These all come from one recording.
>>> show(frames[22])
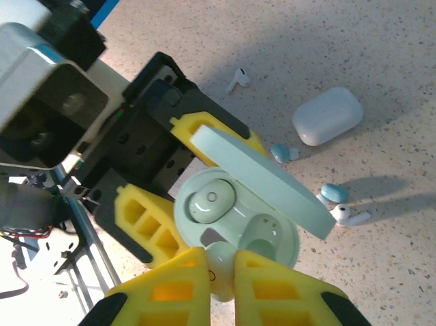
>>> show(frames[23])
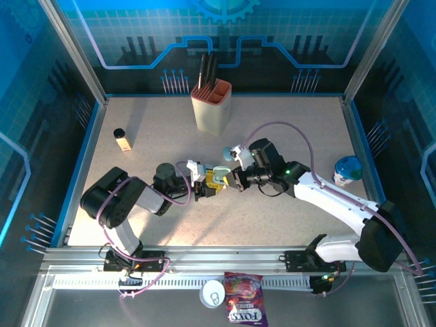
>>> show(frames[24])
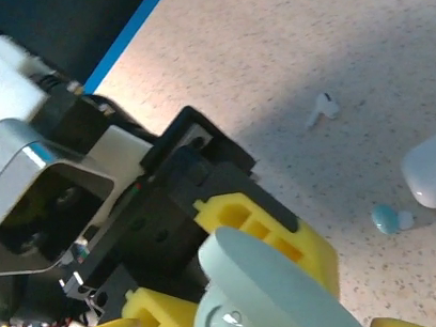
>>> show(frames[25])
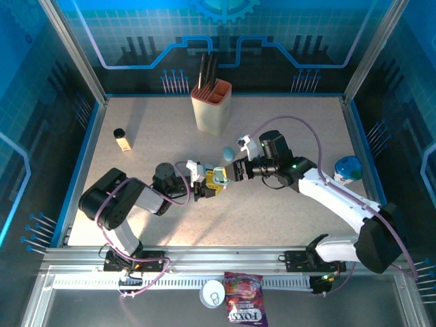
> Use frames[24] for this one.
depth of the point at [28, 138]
It's 121 mm away.
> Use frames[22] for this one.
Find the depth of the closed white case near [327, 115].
Looks like 243 mm.
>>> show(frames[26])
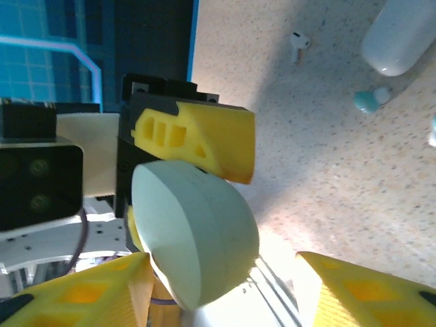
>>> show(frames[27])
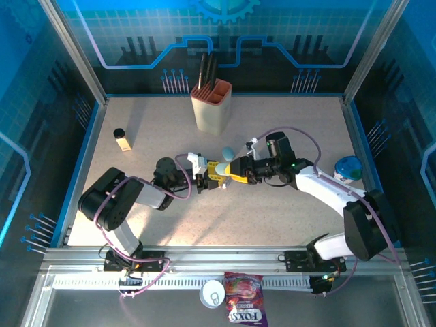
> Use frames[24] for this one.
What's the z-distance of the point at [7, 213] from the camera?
Estimated at 117 mm.
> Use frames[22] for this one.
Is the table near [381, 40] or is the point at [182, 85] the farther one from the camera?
the table near [381, 40]
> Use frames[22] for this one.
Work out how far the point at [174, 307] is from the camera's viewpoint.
Close to 58 mm.
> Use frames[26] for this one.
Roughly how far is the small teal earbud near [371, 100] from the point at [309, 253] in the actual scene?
About 170 mm.
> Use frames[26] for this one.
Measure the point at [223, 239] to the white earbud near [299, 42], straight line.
Estimated: 269 mm.
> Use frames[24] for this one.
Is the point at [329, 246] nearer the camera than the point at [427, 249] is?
Yes.
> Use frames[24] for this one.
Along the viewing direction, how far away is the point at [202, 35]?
The depth is 509 mm.
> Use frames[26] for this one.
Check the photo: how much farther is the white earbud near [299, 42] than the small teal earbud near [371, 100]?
About 72 mm.
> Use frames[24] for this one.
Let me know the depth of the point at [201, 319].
About 141 mm.
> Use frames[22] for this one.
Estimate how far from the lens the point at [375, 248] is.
The depth is 213 mm.
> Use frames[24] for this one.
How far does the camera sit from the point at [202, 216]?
The camera is 157 mm from the point at [202, 216].
